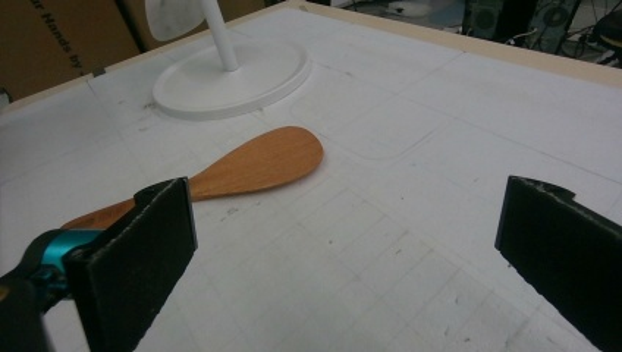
measured distance the spatula seen at <242, 166> to point <282, 145>:
40 mm
measured distance point <63, 321> to point <569, 115>:
418 mm
measured distance point <169, 217> to point <100, 270>:
24 mm
